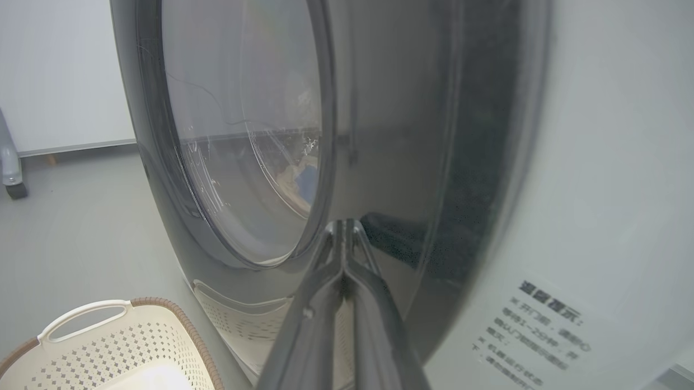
Tell me the distance from the viewpoint to the spot at x=104, y=333. In cm, please. Answer in JSON.

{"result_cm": 35.2}

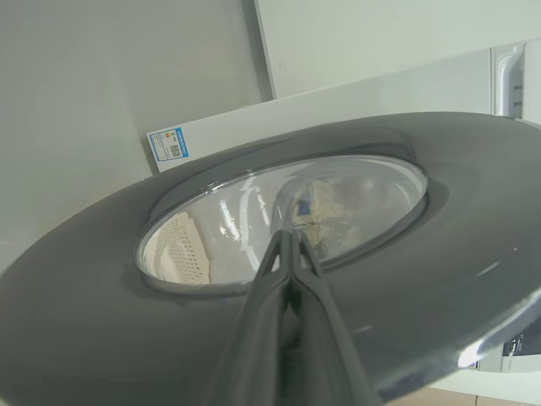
Tell me the distance from the viewpoint to the spot at x=283, y=122. In cm, please. Answer in JSON.

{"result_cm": 47.3}

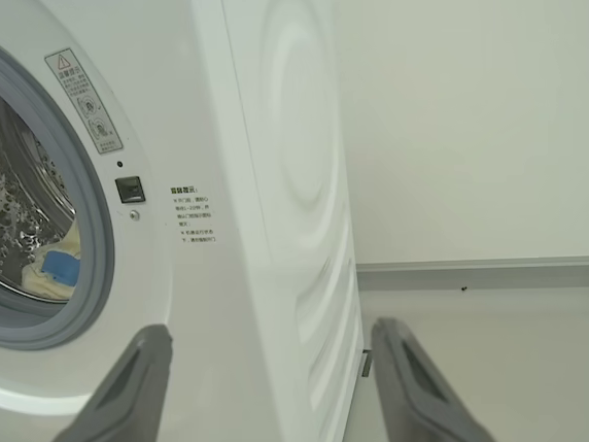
Tell me the distance from the viewpoint to the spot at x=254, y=150. In cm, please. Answer in JSON.

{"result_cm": 40.1}

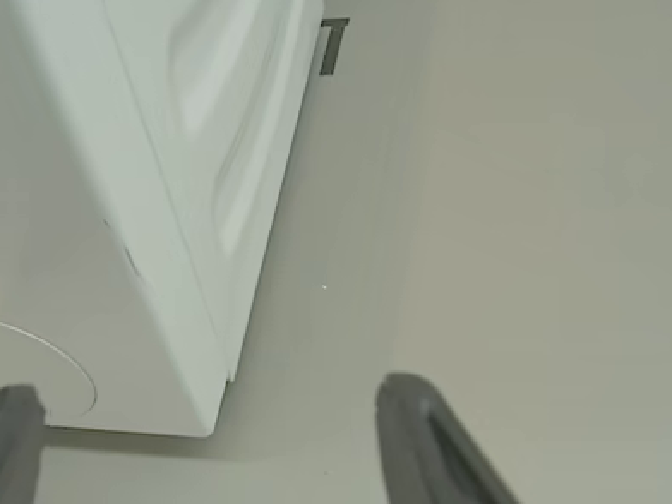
Tell me the distance from the viewpoint to the spot at x=117, y=246. In cm, please. Answer in JSON.

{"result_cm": 32.5}

